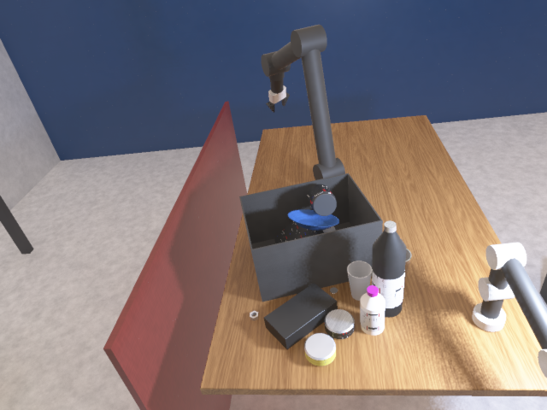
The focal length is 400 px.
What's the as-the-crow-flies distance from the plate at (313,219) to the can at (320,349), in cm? 44 centimeters
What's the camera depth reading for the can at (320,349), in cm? 107 centimeters
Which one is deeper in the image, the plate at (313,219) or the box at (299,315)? The plate
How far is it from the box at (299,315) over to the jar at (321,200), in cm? 37 centimeters
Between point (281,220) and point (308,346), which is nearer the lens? Point (308,346)
